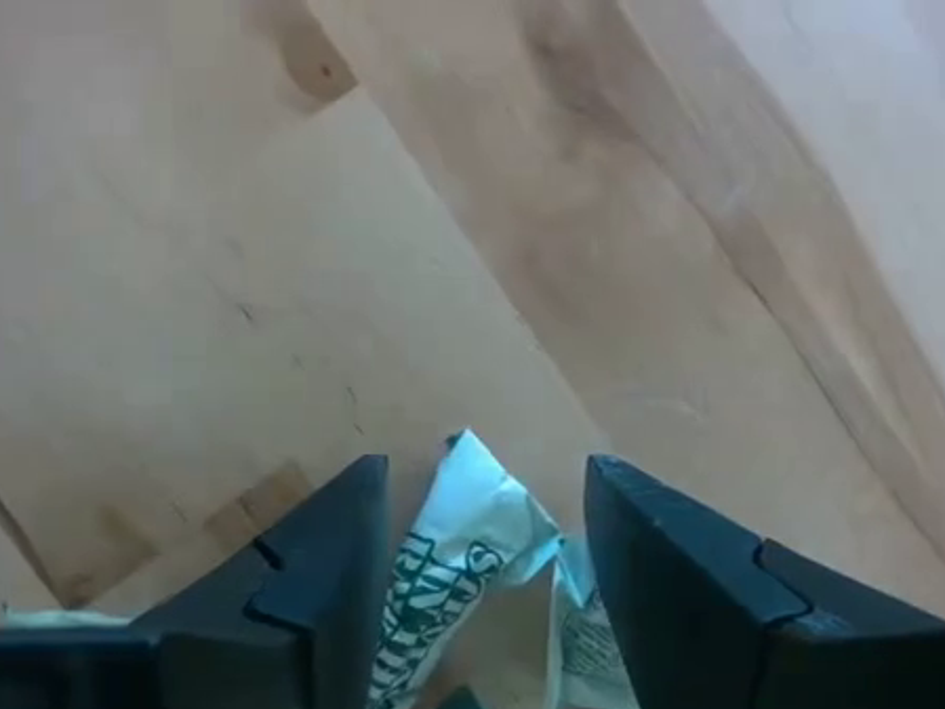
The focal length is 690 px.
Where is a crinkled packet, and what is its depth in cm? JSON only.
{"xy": [590, 684], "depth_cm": 11.4}
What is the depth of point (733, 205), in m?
0.117
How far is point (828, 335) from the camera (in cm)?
11.9
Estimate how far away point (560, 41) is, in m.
0.114
